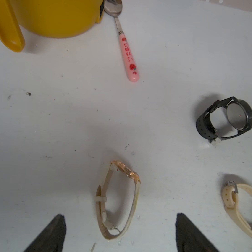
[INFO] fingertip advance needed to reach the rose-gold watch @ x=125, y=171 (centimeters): 6.7
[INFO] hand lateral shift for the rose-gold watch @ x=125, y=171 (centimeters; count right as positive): +0.7
